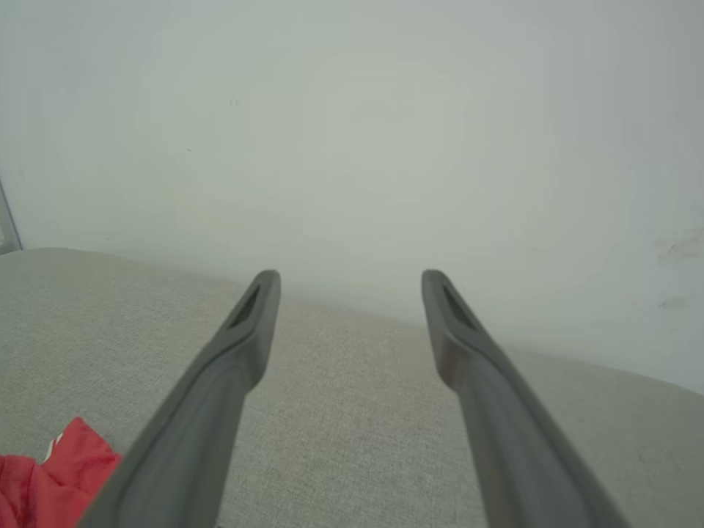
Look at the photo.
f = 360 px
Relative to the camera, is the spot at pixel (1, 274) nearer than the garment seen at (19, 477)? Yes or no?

No

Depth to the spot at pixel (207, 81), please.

Approximately 24.5 inches

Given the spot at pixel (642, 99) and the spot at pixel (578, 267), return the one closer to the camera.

The spot at pixel (642, 99)

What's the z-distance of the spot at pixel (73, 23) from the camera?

Approximately 25.7 inches

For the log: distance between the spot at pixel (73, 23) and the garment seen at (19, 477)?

Approximately 32.0 inches

